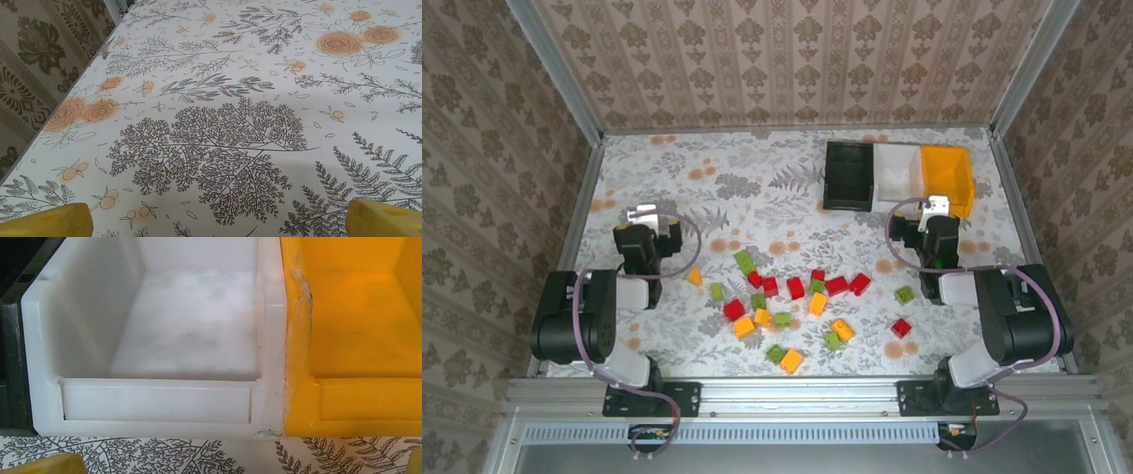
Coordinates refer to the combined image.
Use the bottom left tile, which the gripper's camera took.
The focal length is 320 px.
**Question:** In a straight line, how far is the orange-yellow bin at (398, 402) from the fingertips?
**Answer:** 9.3 centimetres away.

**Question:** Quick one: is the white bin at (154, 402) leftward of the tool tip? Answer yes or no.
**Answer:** yes

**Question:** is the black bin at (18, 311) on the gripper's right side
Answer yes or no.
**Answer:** no

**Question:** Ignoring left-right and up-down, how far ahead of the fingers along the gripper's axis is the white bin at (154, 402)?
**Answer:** About 5.6 centimetres along the axis.

